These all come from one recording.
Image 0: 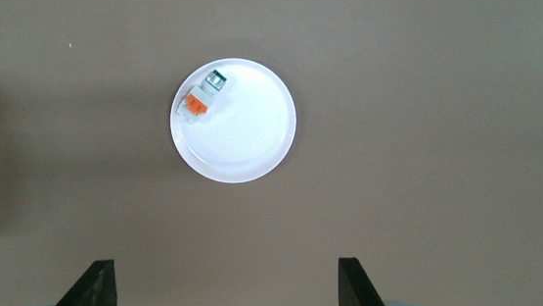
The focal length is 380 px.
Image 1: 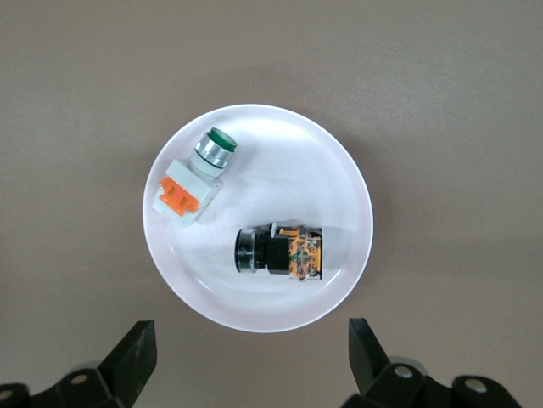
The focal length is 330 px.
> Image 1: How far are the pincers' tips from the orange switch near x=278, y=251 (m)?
0.088 metres
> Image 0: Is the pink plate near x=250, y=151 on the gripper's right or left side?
Right
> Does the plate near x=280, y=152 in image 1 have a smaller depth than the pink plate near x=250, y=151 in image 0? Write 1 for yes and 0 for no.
1
